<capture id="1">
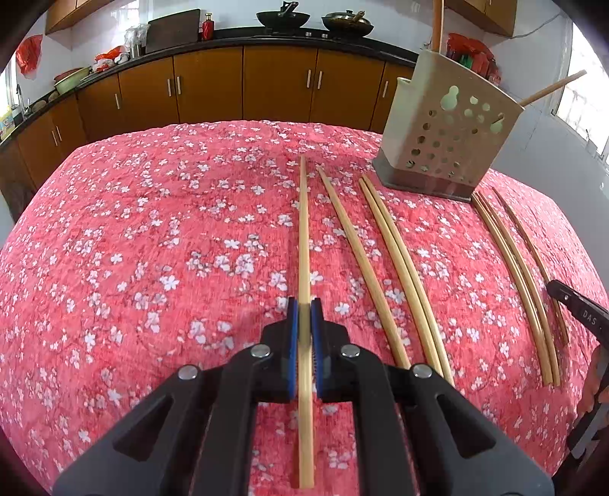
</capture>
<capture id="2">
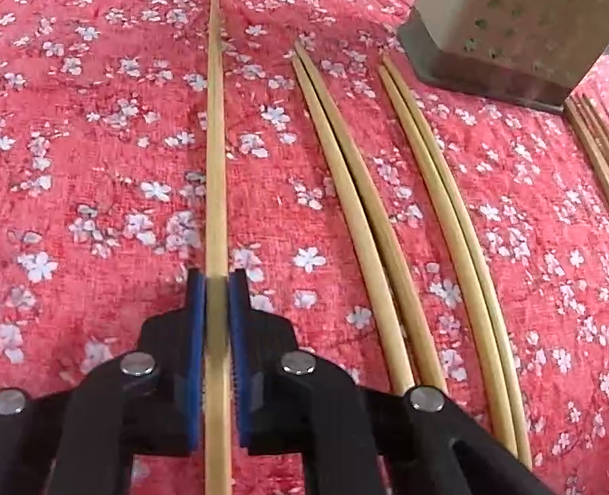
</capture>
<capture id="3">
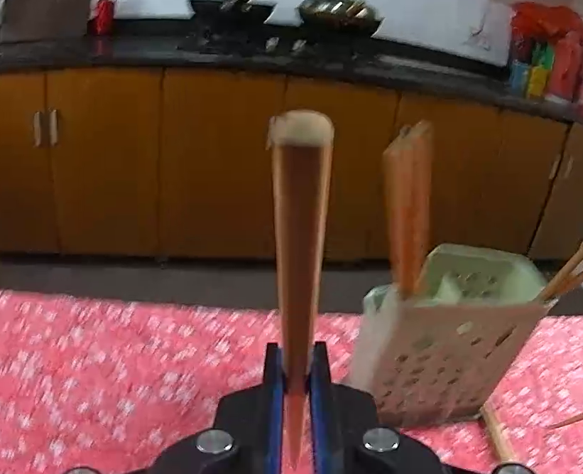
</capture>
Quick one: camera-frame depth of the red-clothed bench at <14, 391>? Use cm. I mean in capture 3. 29.9
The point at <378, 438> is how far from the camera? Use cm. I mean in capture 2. 7.7
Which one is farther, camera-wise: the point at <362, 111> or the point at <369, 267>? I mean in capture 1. point at <362, 111>
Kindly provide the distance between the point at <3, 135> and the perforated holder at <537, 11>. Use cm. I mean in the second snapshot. 26.4
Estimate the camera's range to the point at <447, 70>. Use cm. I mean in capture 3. 180.3
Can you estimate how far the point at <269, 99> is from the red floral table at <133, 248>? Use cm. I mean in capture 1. 122.2
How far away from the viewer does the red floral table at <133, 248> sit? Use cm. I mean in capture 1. 13.9
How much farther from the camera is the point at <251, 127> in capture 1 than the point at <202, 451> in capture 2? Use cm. 16.8
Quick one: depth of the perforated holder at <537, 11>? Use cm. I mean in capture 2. 17.0
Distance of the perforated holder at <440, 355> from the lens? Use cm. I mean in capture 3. 29.0
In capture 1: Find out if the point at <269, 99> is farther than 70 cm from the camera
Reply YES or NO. YES
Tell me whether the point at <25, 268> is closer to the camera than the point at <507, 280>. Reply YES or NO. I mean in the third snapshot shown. NO
